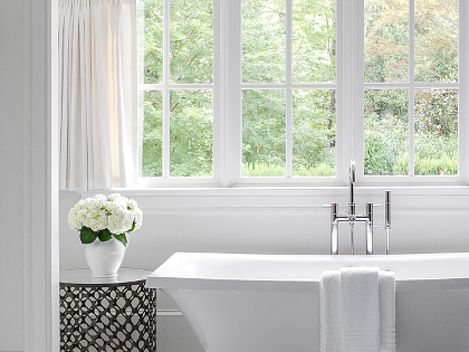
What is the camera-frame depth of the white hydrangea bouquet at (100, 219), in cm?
449.6
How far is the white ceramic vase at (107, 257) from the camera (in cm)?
452.3
